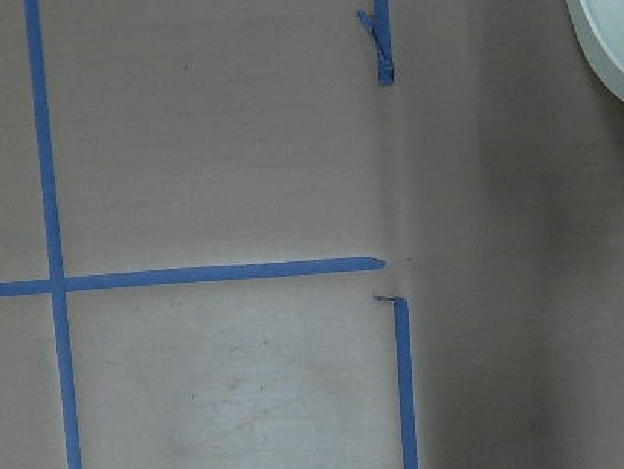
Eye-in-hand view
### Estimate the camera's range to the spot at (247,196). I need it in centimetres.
Around 50 centimetres.

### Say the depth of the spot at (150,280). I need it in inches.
Close to 20 inches.

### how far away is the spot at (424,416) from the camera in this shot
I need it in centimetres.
49 centimetres.

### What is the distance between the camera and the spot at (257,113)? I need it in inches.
Close to 20 inches.

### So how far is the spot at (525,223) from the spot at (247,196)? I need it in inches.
The distance is about 8 inches.

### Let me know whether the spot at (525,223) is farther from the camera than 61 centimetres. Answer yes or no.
no

